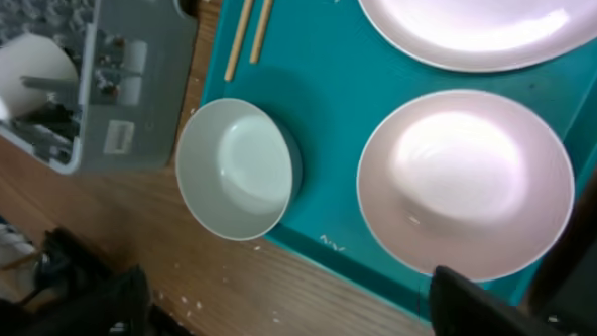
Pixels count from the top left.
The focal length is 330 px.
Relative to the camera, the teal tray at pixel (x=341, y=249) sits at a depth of 29.2 centimetres.
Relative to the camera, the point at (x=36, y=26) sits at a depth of 41.7 centimetres.
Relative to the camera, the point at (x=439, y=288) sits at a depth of 9.1 centimetres.
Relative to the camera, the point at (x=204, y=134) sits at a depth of 30.4 centimetres.
